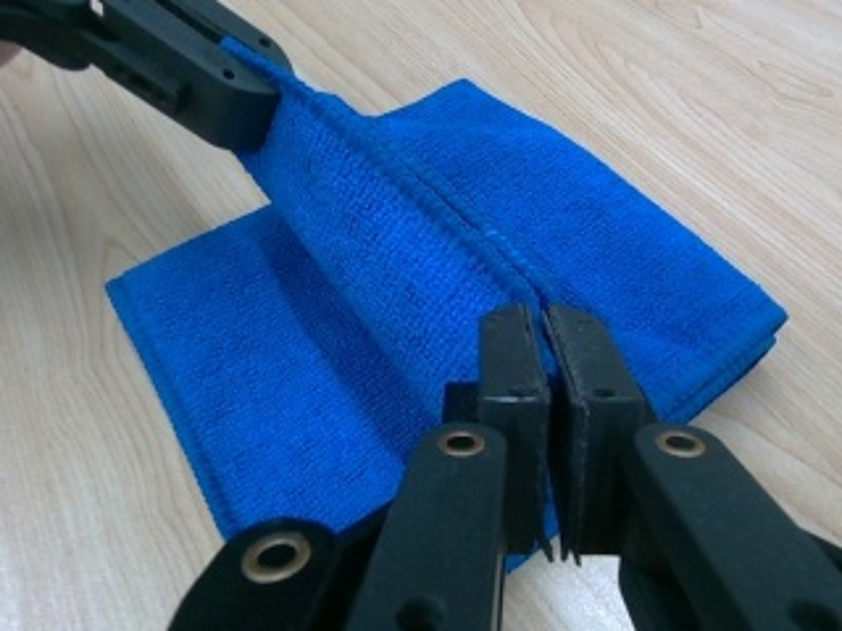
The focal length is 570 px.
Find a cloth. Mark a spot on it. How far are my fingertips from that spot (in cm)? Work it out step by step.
Where the fingertips would meet: pixel (530, 348), depth ~ 11.2 cm
Cloth: pixel (324, 356), depth ~ 17.2 cm
Ahead = object depth - fingertip depth = 17.2 - 11.2 = 6.0 cm
Right of the fingertips ~ -5.7 cm
Down from the fingertips ~ 0.6 cm
Straight-line distance = sqrt(ahead**2 + right**2 + down**2) = sqrt(6.0**2 + (-5.7)**2 + 0.6**2) = 8.3 cm
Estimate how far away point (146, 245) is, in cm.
21.3
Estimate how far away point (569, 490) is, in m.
0.08
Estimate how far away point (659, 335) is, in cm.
16.4
